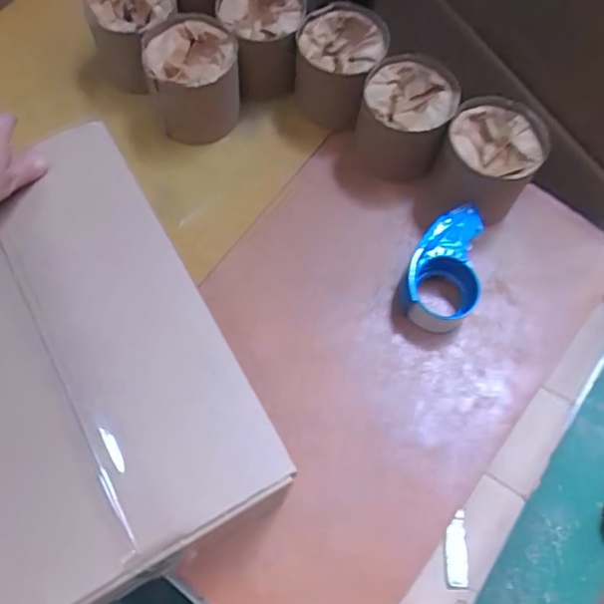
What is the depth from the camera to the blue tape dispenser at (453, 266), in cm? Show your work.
Opposite edges: (453, 209), (445, 333)
Real size across the view ≈ 15.1 cm
Apparent size = sqrt((453 - 445)^2 + (333 - 209)^2) = 124 px
Focal length ≈ 590 px
Depth = focal length * real size / apparent size = 590 * 15.1 / 124 = 71.8 cm
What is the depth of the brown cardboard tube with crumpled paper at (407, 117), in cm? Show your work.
Opposite edges: (405, 53), (405, 181)
Real size across the view ≈ 17.4 cm
Apparent size = 181 - 53 = 128 px
Depth = focal length * real size / apparent size = 590 * 17.4 / 128 = 80.2 cm
